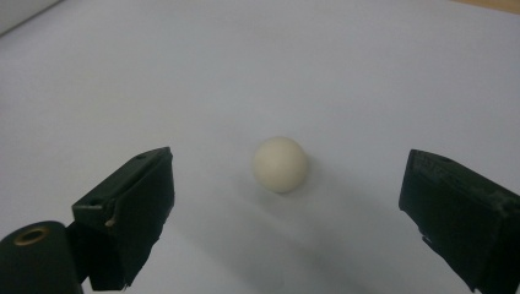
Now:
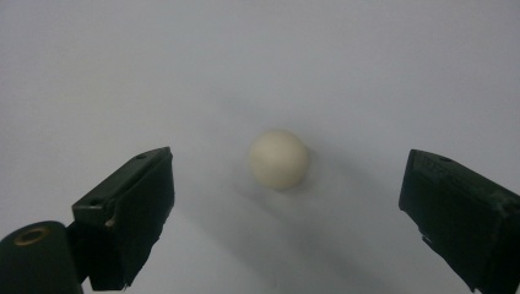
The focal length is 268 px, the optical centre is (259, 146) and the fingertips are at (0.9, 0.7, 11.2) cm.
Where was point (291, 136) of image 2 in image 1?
[293, 143]
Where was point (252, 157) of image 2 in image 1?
[255, 162]
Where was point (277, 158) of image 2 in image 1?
[279, 162]
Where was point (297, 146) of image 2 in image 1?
[298, 152]
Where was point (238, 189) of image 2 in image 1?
[241, 193]
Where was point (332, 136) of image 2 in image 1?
[332, 145]
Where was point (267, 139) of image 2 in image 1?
[271, 144]
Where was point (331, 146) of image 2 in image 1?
[331, 153]
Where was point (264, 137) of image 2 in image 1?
[267, 143]
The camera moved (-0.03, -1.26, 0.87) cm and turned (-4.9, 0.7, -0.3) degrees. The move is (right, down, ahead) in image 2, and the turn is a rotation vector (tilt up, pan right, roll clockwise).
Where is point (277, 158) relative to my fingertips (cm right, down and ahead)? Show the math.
Same point in image 1: (279, 162)
Lens distortion: small
With the camera's turn undone = (279, 162) rotated by (4.9, -0.7, 0.3) degrees = (276, 139)
Disparity in y = 139 − 158 = -19 px
Pixels from centre = 139 − 146 = -7 px
Depth = (focal length × move down − pixels from centre × move ahead) / disparity = (268 × (-1.26) − (-7) × 0.87) / (-19) = (-337.68 − (-6.09)) / (-19) = -331.59 / (-19) = 17.5 cm
Right of the camera = (x − centre x) × depth / focal length = (277 − 259) × 17.5 / 268 = 1.2 cm
Down from the camera = (y − centre y) × depth / focal length = (158 − 146) × 17.5 / 268 = 0.8 cm
Offset = (right, down, depth) − fingertips = (1.2, 0.8, 17.5) − (0.9, 0.7, 11.2) = (0.3, 0.1, 6.3) cm
If I closed now, would that point be between the fingertips? no
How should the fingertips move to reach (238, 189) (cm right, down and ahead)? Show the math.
Same point in image 1: (241, 193)
Lens distortion: small
With the camera's turn undone = (241, 193) rotated by (4.9, -0.7, 0.3) degrees = (238, 170)
Disparity in y = 170 − 189 = -19 px
Pixels from centre = 170 − 146 = 24 px
Depth = (focal length × move down − pixels from centre × move ahead) / disparity = (268 × (-1.26) − 24 × 0.87) / (-19) = (-337.68 − 20.88) / (-19) = -358.56 / (-19) = 18.9 cm
Right of the camera = (x − centre x) × depth / focal length = (238 − 259) × 18.9 / 268 = -1.5 cm
Down from the camera = (y − centre y) × depth / focal length = (189 − 146) × 18.9 / 268 = 3.0 cm
Offset = (right, down, depth) − fingertips = (-1.5, 3.0, 18.9) − (0.9, 0.7, 11.2) = (-2.4, 2.3, 7.7) cm
If I closed now, would that point be between the fingertips? no
